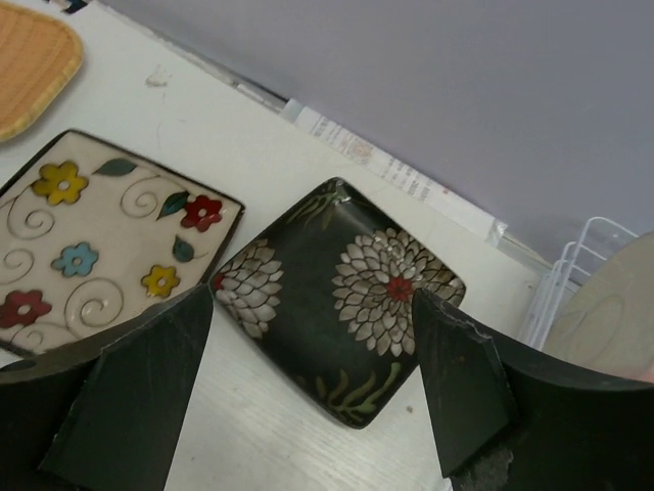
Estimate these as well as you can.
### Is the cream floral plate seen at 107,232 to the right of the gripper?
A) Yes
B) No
B

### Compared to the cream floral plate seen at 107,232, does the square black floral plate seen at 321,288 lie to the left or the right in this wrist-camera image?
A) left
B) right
B

